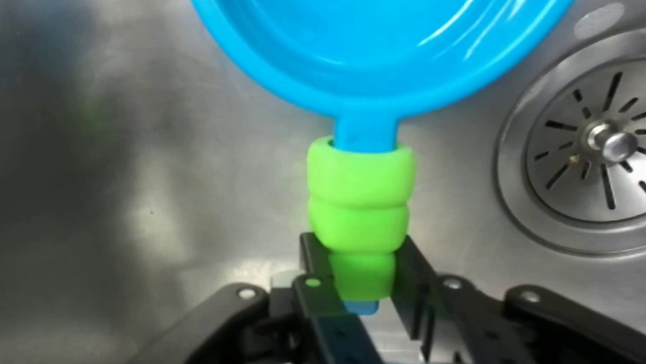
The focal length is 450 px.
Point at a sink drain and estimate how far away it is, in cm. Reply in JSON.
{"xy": [584, 165], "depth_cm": 22.8}
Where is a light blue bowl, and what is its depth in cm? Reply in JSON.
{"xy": [373, 52], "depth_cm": 15.4}
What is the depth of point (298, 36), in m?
0.152
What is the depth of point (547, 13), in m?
0.124
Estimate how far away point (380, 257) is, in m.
0.155
